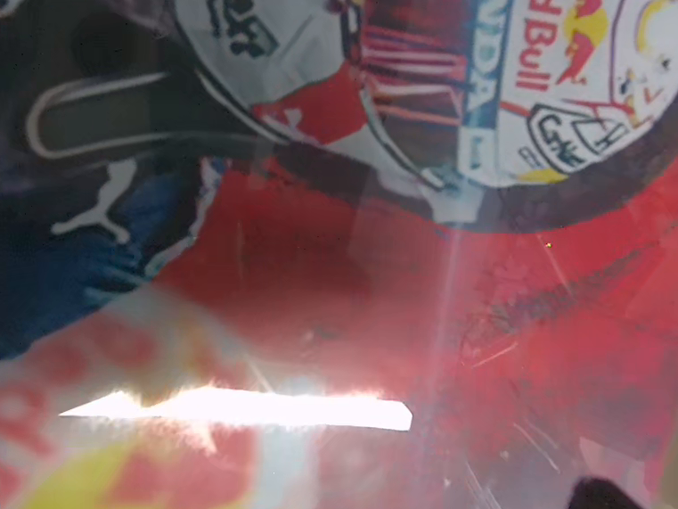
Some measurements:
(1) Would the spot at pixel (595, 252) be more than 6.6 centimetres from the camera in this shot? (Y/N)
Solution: Y.
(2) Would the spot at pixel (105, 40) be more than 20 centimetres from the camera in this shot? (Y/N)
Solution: N.
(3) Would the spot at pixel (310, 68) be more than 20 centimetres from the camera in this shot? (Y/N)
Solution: N.
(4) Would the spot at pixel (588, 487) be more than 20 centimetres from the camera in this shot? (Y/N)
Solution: N.
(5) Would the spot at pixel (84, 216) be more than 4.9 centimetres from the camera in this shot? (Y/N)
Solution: Y.
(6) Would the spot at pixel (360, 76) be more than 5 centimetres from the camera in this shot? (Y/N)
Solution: Y.
